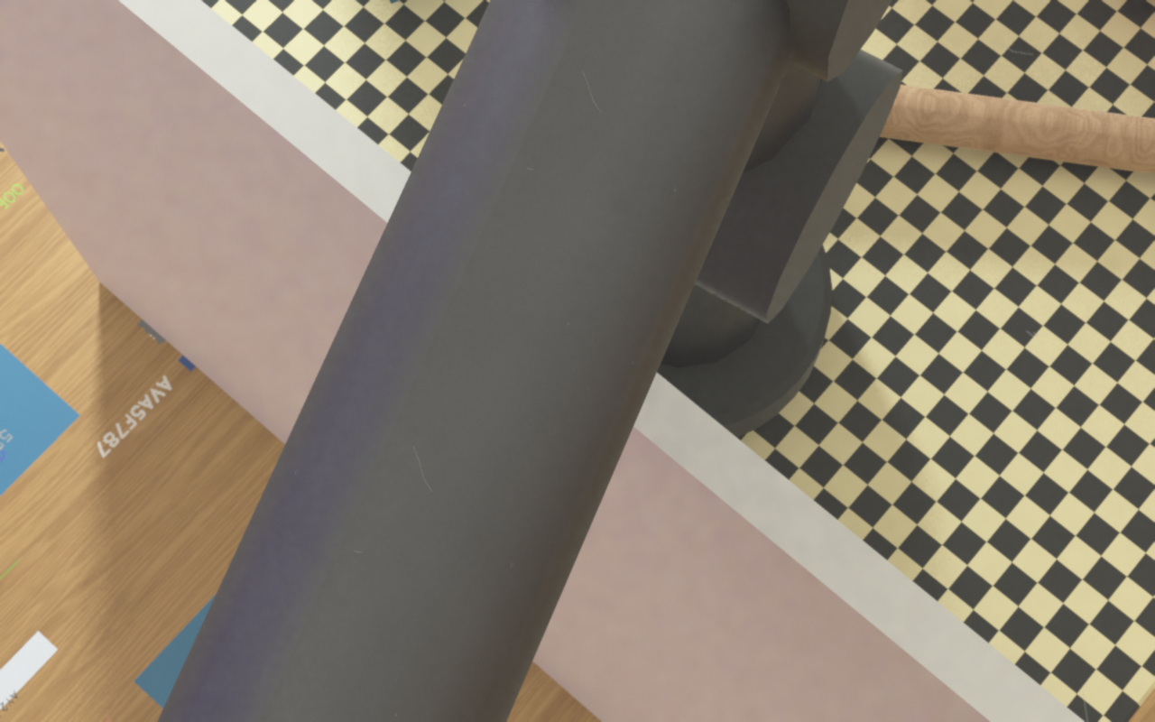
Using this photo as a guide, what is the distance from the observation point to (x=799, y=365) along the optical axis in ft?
2.693

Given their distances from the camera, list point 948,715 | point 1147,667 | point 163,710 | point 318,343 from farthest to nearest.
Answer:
point 318,343 → point 1147,667 → point 948,715 → point 163,710

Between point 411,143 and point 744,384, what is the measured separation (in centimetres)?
20.3

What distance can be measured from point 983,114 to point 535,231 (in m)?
0.477

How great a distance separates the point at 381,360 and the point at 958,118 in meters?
0.493

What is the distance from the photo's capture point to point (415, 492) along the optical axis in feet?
1.409

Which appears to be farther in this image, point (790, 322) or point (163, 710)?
point (790, 322)

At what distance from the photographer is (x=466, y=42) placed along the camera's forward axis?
0.910m

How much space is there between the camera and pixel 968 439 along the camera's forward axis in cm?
84.5

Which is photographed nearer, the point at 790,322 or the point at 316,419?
the point at 316,419

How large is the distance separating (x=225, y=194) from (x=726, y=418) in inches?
9.72

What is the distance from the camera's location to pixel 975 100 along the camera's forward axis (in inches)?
34.28

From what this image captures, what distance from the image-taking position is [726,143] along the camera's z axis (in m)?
0.463

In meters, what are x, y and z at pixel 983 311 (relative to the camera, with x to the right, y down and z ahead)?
(0.185, -0.022, 0.864)

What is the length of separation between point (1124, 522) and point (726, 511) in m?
0.266

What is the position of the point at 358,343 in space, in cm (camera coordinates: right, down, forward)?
(-5.2, -0.4, 44.7)

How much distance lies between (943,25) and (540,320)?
1.737 feet

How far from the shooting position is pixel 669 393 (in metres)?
0.652

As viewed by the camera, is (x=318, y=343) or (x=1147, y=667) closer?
(x=1147, y=667)

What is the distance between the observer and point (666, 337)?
469 mm

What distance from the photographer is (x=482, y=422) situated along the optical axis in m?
0.432

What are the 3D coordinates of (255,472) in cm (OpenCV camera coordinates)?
(-25.3, 8.8, 149.0)

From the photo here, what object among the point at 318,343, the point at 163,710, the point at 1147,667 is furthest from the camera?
the point at 318,343
